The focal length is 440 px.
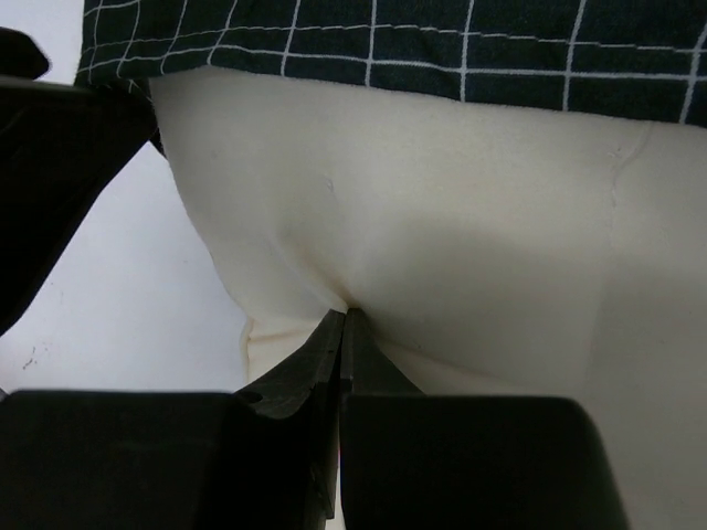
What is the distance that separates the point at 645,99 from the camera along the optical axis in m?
0.10

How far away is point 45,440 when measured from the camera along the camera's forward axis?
0.102 feet

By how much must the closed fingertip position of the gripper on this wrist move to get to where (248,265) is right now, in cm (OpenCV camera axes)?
(-3.9, -1.7, 1.7)

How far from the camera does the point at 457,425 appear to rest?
0.03 metres

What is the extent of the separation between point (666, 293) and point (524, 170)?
0.151 feet

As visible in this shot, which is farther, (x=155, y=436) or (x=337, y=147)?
(x=337, y=147)

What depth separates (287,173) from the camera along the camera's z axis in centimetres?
14.2

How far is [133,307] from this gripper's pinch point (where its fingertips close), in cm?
21.0

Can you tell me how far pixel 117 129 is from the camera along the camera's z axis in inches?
4.83

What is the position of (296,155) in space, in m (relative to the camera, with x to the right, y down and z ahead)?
(-0.022, -0.034, 0.139)

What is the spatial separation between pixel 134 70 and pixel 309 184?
0.226 ft

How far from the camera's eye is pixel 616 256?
10.8 cm

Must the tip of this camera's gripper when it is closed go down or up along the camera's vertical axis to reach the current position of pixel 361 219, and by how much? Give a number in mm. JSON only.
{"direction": "up", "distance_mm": 32}

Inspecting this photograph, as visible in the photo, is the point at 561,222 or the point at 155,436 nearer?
the point at 155,436

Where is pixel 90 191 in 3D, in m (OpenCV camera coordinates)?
(-0.079, -0.020, 0.122)

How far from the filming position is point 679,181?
0.322 ft

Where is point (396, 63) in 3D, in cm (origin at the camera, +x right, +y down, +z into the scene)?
(0.8, -5.4, 11.8)

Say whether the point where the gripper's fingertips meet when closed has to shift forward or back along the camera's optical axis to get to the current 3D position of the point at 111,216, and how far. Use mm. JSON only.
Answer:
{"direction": "forward", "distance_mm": 129}

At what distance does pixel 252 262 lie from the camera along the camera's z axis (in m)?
0.16

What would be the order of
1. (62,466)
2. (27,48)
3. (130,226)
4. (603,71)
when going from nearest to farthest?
1. (62,466)
2. (603,71)
3. (27,48)
4. (130,226)

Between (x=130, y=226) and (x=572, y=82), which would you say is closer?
(x=572, y=82)

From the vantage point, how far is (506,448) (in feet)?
0.10

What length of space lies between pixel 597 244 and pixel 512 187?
1.02 inches

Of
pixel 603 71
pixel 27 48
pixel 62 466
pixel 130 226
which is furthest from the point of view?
pixel 130 226

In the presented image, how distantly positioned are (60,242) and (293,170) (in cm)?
7.0

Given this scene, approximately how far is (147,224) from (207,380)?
0.357 ft
